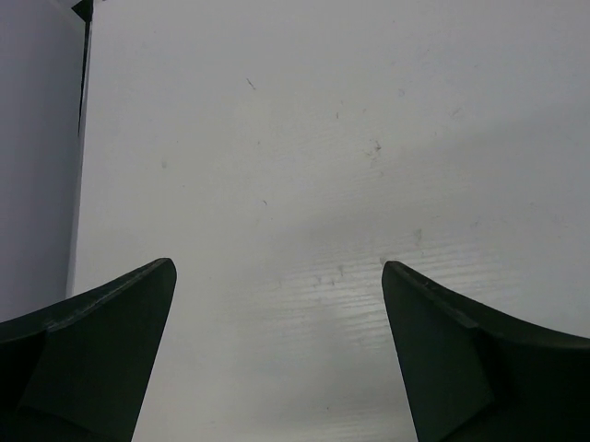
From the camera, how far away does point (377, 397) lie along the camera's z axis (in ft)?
0.73

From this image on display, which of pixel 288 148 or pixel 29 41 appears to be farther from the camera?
pixel 29 41

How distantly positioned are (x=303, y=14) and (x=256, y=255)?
0.729ft

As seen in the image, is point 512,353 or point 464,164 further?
point 464,164

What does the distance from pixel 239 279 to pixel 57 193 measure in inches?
10.28

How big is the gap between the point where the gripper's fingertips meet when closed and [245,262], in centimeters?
13.1

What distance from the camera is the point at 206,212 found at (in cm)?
30.1

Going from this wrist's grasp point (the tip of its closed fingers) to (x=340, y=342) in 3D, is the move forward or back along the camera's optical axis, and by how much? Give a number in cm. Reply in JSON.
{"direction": "forward", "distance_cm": 8.9}

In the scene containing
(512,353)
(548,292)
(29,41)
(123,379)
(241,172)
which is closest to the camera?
(512,353)

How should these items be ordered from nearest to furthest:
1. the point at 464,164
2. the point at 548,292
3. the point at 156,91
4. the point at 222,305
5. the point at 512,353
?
the point at 512,353, the point at 548,292, the point at 464,164, the point at 222,305, the point at 156,91

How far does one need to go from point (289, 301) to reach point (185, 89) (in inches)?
9.03

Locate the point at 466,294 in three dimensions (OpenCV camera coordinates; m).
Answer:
(0.109, 0.042, 0.222)

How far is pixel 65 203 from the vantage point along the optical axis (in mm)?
401

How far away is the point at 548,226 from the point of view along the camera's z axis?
21.7 centimetres

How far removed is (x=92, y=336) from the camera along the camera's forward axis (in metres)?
0.09

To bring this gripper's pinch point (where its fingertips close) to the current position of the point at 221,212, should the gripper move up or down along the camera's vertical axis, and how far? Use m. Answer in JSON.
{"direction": "up", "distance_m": 0.029}

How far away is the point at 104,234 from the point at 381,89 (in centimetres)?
27.4

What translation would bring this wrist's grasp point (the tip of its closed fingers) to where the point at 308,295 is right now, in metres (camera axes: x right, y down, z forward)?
(0.018, 0.031, 0.105)

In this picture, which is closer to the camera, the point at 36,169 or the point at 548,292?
the point at 548,292

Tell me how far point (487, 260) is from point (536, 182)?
2.31 inches

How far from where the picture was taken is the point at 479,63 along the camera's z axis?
25.7 cm

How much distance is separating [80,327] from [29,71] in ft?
1.46

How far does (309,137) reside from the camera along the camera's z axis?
28.7 centimetres

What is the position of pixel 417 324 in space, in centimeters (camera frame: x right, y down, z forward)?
(3.8, 3.0, 10.9)

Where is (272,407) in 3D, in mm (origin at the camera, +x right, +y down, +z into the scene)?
(-13, 122, 242)

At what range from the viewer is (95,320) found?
9.1 cm

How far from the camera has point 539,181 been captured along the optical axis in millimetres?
225
